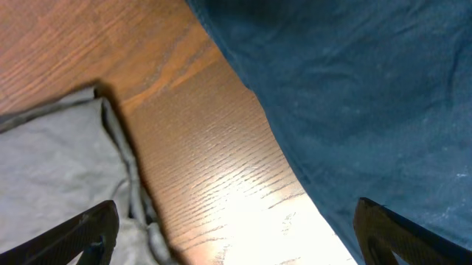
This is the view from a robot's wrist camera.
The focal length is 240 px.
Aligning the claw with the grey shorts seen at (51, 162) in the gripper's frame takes 0.215 m left and 0.077 m down.
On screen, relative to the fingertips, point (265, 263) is lower.
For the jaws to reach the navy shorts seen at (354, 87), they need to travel 0.112 m right, 0.016 m up and 0.149 m forward.
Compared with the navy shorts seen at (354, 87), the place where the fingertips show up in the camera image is lower.
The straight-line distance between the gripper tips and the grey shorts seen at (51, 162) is 0.281 m.
